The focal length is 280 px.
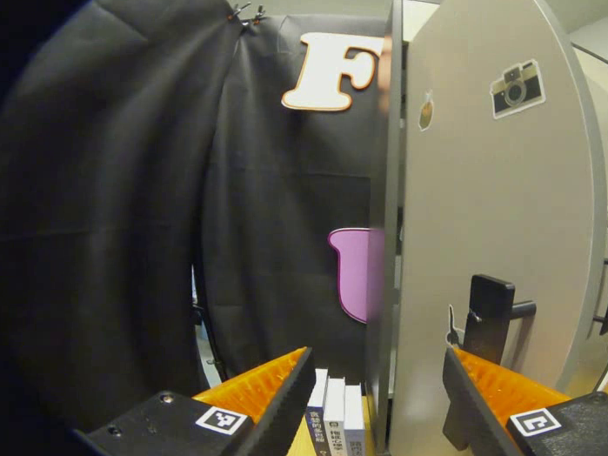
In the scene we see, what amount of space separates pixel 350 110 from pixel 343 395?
73.3cm

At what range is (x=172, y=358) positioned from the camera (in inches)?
19.39

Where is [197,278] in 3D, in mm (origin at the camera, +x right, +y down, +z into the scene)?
(-278, 137, 662)

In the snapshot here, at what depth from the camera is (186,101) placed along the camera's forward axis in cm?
51.6

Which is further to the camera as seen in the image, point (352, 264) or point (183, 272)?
point (352, 264)

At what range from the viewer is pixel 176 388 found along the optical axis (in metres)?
0.472

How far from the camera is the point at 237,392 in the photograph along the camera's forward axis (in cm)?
9.5

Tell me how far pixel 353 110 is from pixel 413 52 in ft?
1.180

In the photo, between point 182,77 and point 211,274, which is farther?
point 211,274

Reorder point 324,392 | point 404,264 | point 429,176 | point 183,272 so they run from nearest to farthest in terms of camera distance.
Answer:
1. point 429,176
2. point 404,264
3. point 324,392
4. point 183,272

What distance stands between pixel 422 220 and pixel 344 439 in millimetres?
465

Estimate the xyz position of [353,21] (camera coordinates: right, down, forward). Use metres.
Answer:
(0.084, -0.700, 0.607)

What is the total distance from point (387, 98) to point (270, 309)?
0.606 meters

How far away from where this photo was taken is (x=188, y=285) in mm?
596

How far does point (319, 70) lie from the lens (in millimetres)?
626

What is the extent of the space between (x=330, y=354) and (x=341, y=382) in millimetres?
189

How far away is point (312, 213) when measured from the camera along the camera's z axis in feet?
2.241

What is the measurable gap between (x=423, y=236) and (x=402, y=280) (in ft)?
0.262

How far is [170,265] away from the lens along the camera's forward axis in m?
0.531

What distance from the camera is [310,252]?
69.1cm

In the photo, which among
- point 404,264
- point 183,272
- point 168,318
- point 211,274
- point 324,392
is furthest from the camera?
point 211,274

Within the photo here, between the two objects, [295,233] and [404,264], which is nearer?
[404,264]

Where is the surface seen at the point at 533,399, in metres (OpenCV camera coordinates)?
(0.080, 0.077, 0.059)
